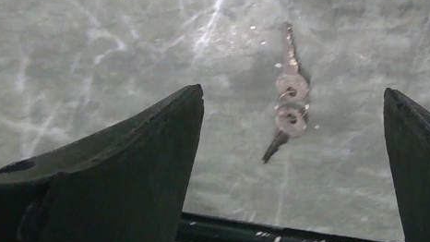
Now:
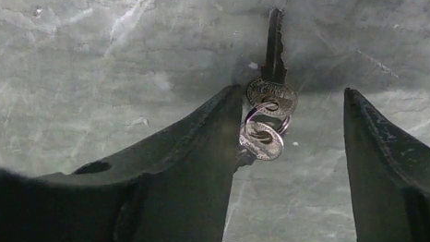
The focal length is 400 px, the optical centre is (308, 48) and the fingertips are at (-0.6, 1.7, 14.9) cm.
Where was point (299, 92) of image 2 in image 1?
[311, 82]
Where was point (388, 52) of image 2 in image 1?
[364, 47]
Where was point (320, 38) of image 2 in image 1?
[317, 41]
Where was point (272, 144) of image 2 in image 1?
[298, 123]
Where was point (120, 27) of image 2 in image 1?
[199, 45]
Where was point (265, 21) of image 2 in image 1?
[281, 33]
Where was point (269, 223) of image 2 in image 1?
[312, 205]
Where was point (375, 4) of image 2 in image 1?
[346, 14]
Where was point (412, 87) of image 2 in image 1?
[391, 74]
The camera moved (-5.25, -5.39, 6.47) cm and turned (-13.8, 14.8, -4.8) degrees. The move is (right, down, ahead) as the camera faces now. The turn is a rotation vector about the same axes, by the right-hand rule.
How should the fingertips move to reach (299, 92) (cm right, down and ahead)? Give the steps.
In image 1: (311, 82)
Lens distortion: small
Corrected for the turn = (311, 82) rotated by (13.8, -14.8, 4.8) degrees = (206, -20)
Disparity in y = -20 − 92 = -112 px
Pixels from centre = -20 − 48 = -68 px
Depth = (focal length × move down − pixels from centre × move ahead) ÷ disparity = (400 × (-5.39) − (-68) × 6.47) ÷ (-112) = (-2156 − (-439.96)) ÷ (-112) = -1716.04 ÷ (-112) = 15.3 cm
Right of the camera = (x − centre x) × depth ÷ focal length = (299 − 308) × 15.3 ÷ 400 = -0.3 cm
Down from the camera = (y − centre y) × depth ÷ focal length = (92 − 48) × 15.3 ÷ 400 = 1.7 cm
Offset = (right, down, depth) − fingertips = (-0.3, 1.7, 15.3) − (-0.6, 1.7, 14.9) = (0.3, 0.0, 0.4) cm
Is that point where the fingertips would close? yes
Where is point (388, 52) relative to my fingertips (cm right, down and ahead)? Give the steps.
In image 1: (364, 47)
Lens distortion: small
Corrected for the turn = (364, 47) rotated by (13.8, -14.8, 4.8) degrees = (264, -51)
Disparity in x = 264 − 388 = -124 px
Pixels from centre = 264 − 308 = -44 px
Depth = (focal length × move right − pixels from centre × move ahead) ÷ disparity = (400 × (-5.25) − (-44) × 6.47) ÷ (-124) = (-2100 − (-284.68)) ÷ (-124) = -1815.32 ÷ (-124) = 14.6 cm
Right of the camera = (x − centre x) × depth ÷ focal length = (388 − 308) × 14.6 ÷ 400 = 2.9 cm
Down from the camera = (y − centre y) × depth ÷ focal length = (52 − 48) × 14.6 ÷ 400 = 0.1 cm
Offset = (right, down, depth) − fingertips = (2.9, 0.1, 14.6) − (-0.6, 1.7, 14.9) = (3.5, -1.6, -0.3) cm
Is that point where the fingertips would close? maybe
